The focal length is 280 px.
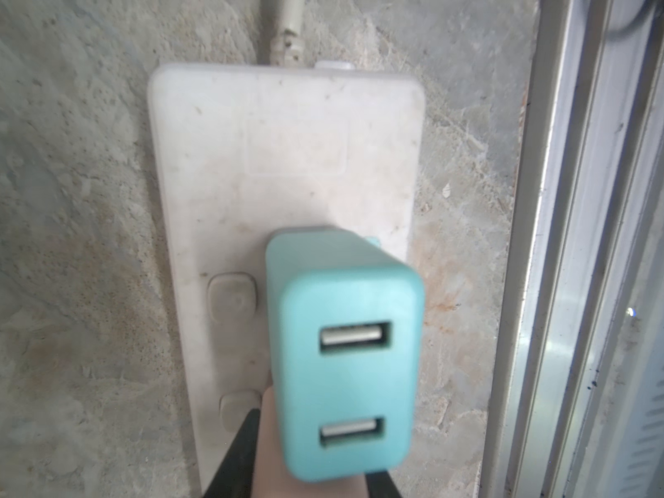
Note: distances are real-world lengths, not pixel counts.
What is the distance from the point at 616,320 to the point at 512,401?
2.73 inches

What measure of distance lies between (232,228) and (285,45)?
0.057 meters

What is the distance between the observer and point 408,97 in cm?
8.8

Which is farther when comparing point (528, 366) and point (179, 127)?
point (528, 366)

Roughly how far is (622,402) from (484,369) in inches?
3.85

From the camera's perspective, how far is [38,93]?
82 millimetres

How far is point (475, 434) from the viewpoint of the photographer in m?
0.178

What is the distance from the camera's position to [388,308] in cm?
4.7

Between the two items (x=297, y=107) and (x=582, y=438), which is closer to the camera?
(x=297, y=107)

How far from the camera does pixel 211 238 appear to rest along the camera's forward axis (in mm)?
80

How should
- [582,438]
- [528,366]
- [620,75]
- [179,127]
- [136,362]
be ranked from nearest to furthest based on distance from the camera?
[179,127]
[136,362]
[620,75]
[528,366]
[582,438]

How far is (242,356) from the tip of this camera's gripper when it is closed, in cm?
2.8

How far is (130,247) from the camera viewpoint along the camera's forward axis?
0.100 meters

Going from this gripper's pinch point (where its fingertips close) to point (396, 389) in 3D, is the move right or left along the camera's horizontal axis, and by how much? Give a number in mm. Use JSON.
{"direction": "right", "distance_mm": 24}

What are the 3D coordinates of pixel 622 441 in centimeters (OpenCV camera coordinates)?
(19.0, 11.9, 20.3)

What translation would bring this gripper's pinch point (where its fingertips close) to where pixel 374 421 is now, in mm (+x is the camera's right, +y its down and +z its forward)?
(21, -25, -37)

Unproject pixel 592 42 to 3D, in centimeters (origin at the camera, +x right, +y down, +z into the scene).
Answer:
(10.3, -7.7, 13.1)

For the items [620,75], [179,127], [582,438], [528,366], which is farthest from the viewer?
[582,438]

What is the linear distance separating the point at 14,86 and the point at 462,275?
0.615 feet

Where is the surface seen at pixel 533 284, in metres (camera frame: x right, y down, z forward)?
(0.100, 0.017, 0.154)

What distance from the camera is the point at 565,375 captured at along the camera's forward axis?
0.587ft

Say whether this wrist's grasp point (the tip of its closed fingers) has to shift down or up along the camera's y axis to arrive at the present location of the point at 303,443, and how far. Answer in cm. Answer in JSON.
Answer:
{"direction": "up", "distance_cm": 2.3}

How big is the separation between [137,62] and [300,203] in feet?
0.232

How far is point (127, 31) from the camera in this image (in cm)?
8.6

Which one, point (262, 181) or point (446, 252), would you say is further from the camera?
point (446, 252)

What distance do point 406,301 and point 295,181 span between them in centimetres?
5.0

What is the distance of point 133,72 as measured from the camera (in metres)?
0.088
